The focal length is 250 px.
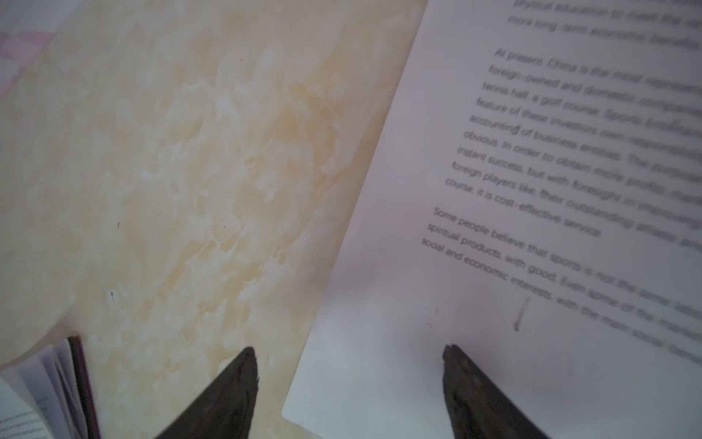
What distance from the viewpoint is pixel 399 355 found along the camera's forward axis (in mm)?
108

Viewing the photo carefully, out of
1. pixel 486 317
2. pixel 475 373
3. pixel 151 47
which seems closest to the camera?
pixel 475 373

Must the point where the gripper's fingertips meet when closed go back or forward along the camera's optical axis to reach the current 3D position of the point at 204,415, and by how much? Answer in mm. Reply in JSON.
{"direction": "back", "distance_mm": 32}

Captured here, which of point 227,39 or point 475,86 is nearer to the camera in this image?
point 475,86

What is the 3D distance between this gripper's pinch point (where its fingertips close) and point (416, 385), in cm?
3.6

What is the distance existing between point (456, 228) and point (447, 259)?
0.041 ft

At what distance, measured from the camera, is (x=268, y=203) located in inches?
5.18

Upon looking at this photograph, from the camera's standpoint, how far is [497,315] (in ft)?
0.314

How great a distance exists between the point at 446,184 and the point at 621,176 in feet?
0.186

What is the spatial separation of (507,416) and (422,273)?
5.1 centimetres

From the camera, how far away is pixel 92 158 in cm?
18.4

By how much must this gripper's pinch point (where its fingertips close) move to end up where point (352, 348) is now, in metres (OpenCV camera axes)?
(0.003, 0.006, 0.020)

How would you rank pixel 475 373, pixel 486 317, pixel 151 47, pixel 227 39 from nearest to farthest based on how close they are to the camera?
pixel 475 373 < pixel 486 317 < pixel 227 39 < pixel 151 47

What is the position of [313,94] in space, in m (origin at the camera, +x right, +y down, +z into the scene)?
(-0.018, -0.059, 0.124)

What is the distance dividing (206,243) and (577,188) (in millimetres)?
178

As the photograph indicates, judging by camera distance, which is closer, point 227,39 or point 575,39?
point 575,39

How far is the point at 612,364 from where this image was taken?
3.33 inches

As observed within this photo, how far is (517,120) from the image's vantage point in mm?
94

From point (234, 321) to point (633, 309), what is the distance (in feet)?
0.566

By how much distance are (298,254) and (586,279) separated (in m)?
0.117

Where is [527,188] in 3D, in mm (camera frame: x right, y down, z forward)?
(68, -11, 93)

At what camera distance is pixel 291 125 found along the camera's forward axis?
12.8cm

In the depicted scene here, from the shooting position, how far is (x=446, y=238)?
0.102 metres

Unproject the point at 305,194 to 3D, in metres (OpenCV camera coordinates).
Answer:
(-0.022, -0.012, 0.124)

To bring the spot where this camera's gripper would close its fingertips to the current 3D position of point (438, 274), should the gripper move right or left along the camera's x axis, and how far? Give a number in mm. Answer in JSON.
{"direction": "right", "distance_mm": 39}

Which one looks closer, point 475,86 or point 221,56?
point 475,86

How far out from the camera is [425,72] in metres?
0.106
